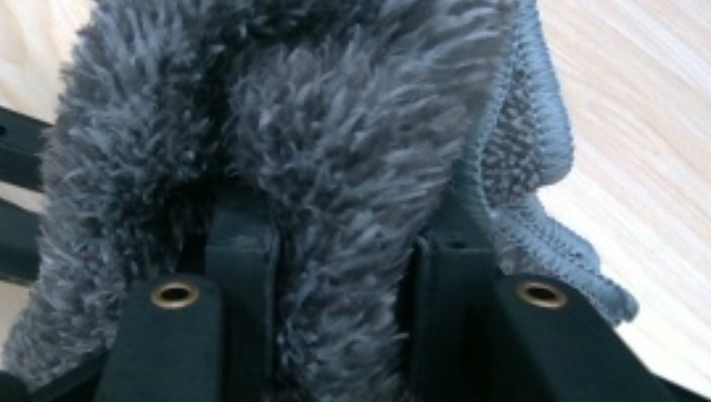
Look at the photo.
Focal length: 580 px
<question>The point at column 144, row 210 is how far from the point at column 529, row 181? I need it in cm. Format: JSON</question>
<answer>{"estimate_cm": 8.4}</answer>
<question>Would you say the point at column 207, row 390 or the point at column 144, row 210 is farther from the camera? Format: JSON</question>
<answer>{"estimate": "point at column 144, row 210"}</answer>
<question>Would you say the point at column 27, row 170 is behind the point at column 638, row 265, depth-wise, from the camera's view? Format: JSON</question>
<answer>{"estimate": false}</answer>
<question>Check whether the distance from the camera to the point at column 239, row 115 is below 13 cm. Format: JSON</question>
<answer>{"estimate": true}</answer>
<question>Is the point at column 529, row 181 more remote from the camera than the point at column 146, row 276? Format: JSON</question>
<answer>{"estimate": true}</answer>
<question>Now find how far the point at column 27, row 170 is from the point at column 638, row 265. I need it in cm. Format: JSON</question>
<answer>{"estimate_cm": 23.5}</answer>
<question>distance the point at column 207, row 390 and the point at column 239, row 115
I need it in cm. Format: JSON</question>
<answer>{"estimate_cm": 4.0}</answer>
